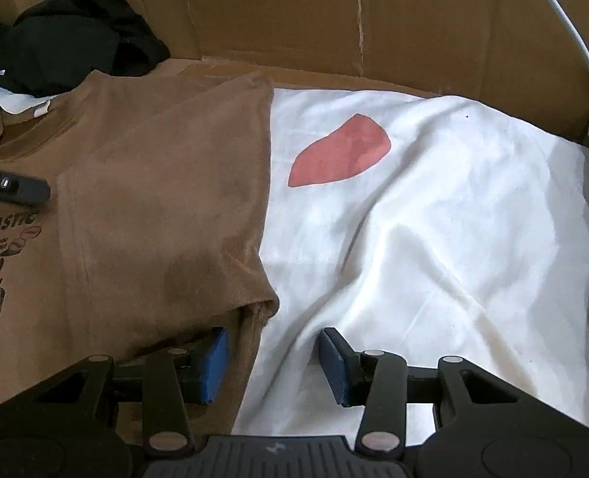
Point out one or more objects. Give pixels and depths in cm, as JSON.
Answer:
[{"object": "white sheet", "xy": [426, 238], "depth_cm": 19.1}]

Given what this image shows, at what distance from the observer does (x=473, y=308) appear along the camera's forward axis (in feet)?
0.54

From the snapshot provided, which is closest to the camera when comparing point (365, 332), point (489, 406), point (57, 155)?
point (489, 406)

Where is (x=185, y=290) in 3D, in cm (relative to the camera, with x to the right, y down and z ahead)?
(-4.8, 2.3, 15.4)

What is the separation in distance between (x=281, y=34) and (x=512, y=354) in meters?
0.35

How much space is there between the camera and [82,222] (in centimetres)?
18.4

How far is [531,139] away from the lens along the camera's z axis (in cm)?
21.7

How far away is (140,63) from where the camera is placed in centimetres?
40.6

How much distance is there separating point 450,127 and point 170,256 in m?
0.20

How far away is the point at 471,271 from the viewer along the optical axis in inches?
7.02

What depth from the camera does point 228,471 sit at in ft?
0.16

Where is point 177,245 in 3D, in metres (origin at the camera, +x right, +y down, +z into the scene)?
(-0.057, 0.003, 0.171)

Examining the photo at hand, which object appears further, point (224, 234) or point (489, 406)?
point (224, 234)

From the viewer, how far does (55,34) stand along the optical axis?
1.129 ft

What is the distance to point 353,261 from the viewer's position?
0.604 ft

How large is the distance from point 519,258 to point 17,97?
2.011ft

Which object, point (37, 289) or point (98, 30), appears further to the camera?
point (98, 30)

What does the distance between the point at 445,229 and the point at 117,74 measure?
0.43 metres
